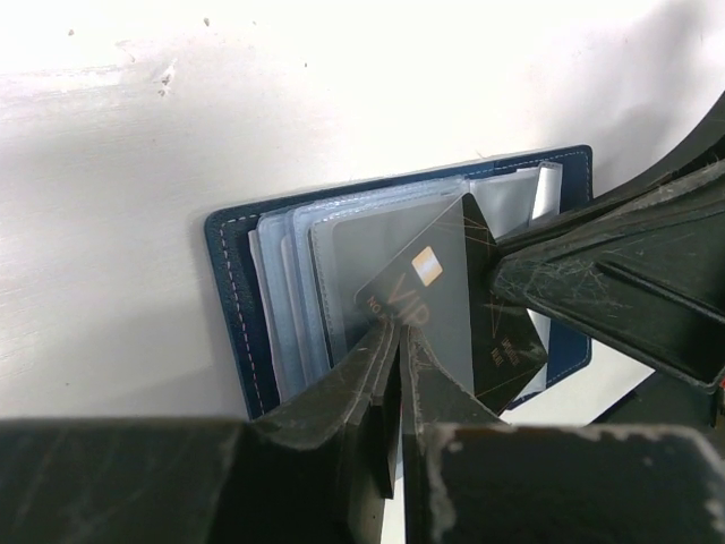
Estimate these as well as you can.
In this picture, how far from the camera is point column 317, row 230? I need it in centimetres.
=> around 13.8 centimetres
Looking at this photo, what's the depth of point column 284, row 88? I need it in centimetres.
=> around 13.4 centimetres
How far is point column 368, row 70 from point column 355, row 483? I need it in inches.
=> around 4.5 inches
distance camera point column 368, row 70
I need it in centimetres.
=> around 14.5 centimetres
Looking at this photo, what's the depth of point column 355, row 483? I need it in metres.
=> around 0.072 metres
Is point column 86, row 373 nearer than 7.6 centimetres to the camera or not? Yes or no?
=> no
